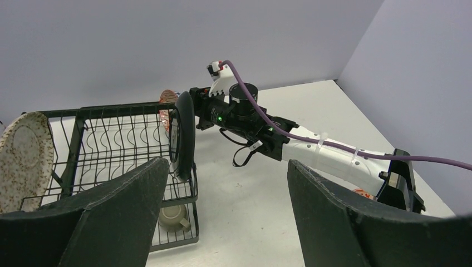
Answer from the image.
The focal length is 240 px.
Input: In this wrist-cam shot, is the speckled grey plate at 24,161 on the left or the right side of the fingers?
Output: left
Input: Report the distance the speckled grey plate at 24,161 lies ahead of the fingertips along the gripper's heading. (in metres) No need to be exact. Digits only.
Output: 0.11
